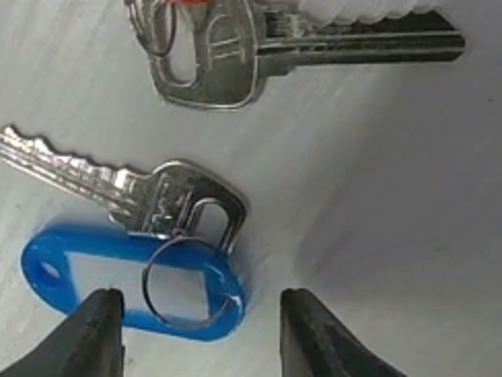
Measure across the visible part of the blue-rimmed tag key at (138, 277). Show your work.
Real span ≈ 4.8 cm
Opposite edges: (23, 255), (245, 299)
Span in pixels = √((245 − 23)² + (299 − 255)²) = 226 px
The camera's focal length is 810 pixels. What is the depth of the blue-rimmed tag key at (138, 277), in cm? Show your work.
Depth = focal length × real span / span in pixels = 810 × 4.8 / 226 = 17.2 cm
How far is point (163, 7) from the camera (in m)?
0.135
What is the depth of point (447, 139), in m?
0.133
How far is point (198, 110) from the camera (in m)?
0.143
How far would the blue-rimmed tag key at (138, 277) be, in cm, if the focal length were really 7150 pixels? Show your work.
Depth = focal length × real span / span in pixels = 7150 × 4.8 / 226 = 151.9 cm
